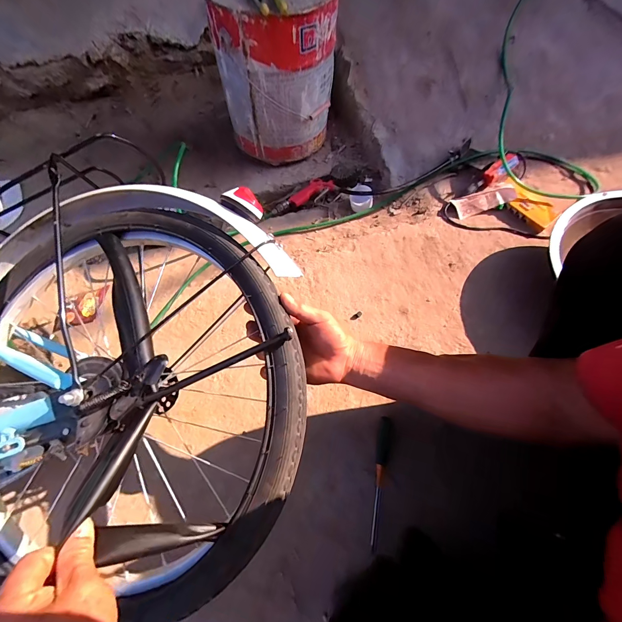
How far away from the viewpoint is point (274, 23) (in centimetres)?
57.3

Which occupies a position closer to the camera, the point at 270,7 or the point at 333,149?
the point at 270,7

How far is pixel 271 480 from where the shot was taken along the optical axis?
336 mm

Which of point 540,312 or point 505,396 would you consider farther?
point 540,312

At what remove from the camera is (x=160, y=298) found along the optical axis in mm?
737

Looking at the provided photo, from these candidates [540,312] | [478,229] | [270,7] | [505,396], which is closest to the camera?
[505,396]

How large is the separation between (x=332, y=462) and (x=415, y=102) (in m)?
0.945

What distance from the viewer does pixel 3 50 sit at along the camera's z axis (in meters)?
0.883

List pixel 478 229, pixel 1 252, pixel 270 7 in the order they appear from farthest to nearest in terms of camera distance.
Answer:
1. pixel 478 229
2. pixel 270 7
3. pixel 1 252

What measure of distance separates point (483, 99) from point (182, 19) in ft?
2.935

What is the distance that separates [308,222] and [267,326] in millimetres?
504

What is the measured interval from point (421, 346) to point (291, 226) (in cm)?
43.2

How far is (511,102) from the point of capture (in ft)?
2.637

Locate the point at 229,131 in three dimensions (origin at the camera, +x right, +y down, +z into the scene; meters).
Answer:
(-0.237, -0.520, 0.902)

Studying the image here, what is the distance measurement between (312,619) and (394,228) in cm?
77.0

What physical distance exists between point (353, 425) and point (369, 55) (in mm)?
955

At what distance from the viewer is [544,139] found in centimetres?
84.9

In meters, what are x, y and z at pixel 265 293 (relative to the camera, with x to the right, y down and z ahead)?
(-0.056, -0.021, 0.386)

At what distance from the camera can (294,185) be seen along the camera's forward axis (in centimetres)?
85.3

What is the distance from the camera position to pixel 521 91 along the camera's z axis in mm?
814

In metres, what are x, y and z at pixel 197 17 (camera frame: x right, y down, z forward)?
(-0.329, -0.852, 0.905)

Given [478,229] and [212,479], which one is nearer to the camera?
[212,479]

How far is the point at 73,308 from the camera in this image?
0.722 m
